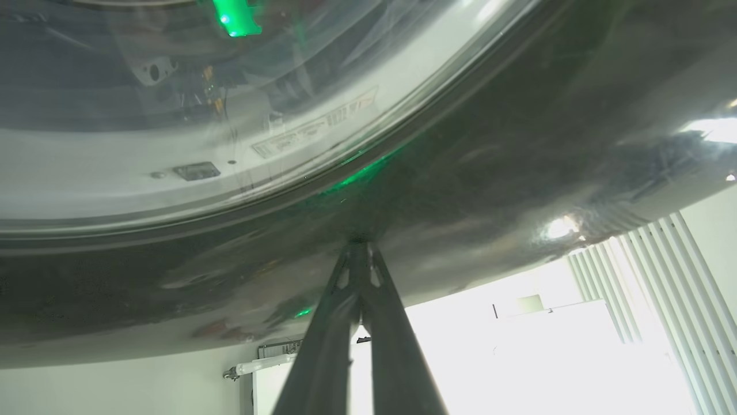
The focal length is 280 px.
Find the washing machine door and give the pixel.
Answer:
[489,190]

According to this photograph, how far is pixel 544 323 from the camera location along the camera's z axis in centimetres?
132.4
